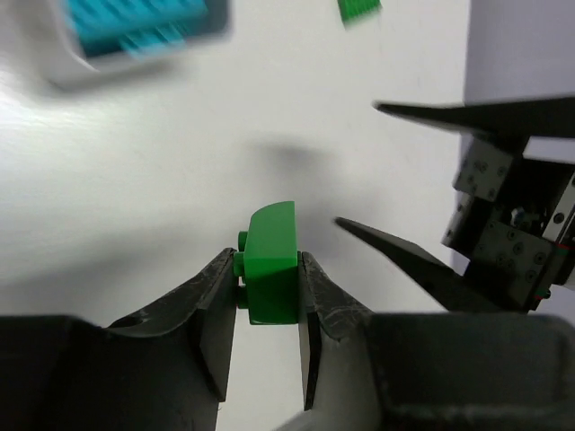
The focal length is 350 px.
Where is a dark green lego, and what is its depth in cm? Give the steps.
Location: (266, 258)
Opposite edges: (234, 263), (296, 263)
Span in the image = 296 − 234 = 62 px
Actual span ≈ 2.3 cm
Depth = focal length × actual span ÷ span in the image = 350 × 2.3 ÷ 62 = 13.0 cm
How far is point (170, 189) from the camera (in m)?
0.271
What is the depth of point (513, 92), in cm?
60.6
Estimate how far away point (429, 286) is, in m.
0.211
